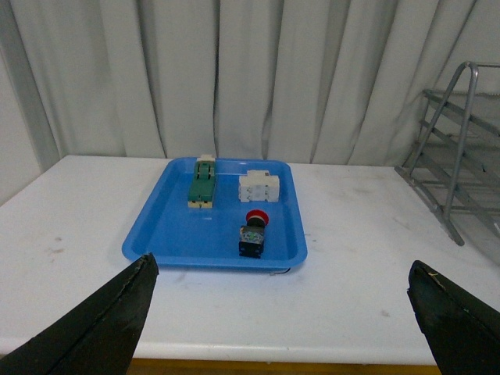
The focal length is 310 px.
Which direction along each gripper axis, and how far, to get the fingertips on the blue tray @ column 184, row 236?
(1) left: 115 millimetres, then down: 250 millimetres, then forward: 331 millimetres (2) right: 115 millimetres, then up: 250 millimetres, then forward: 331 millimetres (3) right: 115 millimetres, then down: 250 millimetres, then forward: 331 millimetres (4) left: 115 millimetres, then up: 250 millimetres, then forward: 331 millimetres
1
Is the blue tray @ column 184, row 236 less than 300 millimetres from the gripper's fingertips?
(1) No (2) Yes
1
